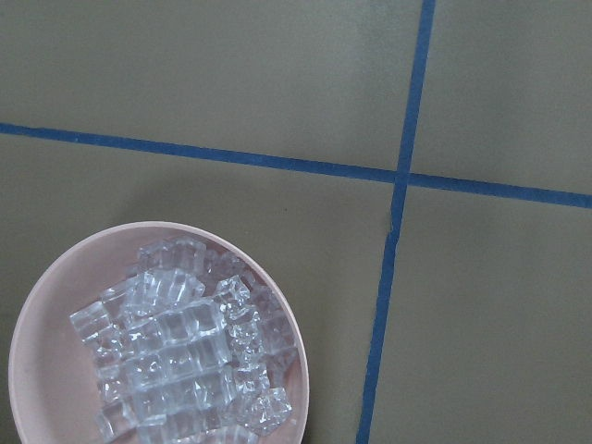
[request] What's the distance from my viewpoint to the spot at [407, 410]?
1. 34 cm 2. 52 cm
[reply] 1.
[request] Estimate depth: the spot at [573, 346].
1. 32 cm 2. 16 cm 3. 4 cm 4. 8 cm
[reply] 1.
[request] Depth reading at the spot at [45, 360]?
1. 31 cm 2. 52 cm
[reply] 1.
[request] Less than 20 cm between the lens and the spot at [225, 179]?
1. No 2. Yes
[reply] 1.
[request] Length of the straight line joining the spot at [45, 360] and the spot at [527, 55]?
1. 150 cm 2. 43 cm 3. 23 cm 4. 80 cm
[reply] 2.
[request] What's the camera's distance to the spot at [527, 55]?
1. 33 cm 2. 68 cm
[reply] 1.
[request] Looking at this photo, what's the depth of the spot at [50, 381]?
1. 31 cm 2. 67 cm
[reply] 1.
